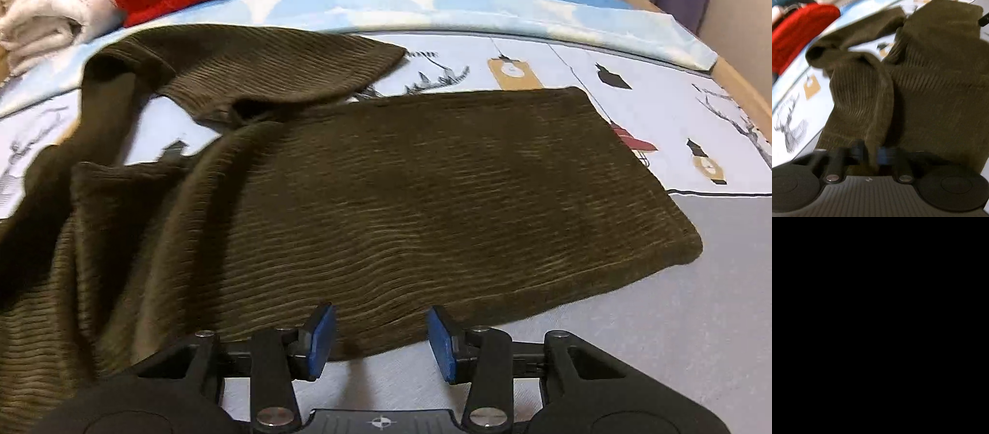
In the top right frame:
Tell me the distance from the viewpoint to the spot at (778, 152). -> Approximately 38.3 cm
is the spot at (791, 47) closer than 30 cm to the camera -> No
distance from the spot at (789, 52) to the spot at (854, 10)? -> Approximately 55.9 cm
